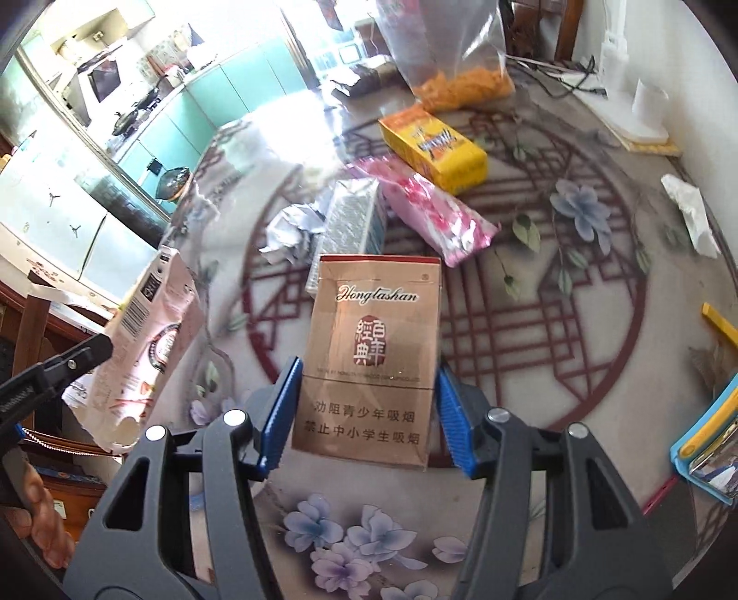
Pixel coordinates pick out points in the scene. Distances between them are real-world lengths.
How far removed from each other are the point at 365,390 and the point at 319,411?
0.79 inches

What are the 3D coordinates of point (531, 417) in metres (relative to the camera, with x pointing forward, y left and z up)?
(0.166, -0.119, -0.093)

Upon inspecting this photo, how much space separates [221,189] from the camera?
0.402 meters

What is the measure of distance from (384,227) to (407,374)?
0.586 feet

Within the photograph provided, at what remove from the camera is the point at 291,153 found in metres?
0.384

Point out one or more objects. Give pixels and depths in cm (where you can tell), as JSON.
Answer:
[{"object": "worktop", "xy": [600, 351], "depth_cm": 16.6}, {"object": "pink wrapper", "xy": [438, 217], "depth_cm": 23.0}, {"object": "yellow box", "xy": [434, 146], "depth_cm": 25.3}, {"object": "brown cigarette pack", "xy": [376, 356], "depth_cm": 11.0}, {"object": "white tissue scrap", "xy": [692, 213]}]

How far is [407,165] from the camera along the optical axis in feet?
0.974

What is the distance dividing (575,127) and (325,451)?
1.492 ft

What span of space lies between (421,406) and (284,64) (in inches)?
104.67

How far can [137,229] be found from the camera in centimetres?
146.8

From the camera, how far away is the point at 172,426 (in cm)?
24.1

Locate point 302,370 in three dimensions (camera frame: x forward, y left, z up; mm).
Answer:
(112, 27, -34)

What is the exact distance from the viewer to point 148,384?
0.137 meters

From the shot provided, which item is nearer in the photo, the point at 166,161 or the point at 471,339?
the point at 471,339

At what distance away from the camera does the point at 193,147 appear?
195.7cm

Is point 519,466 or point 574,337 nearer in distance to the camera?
point 519,466

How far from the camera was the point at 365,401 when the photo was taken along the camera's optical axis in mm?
102
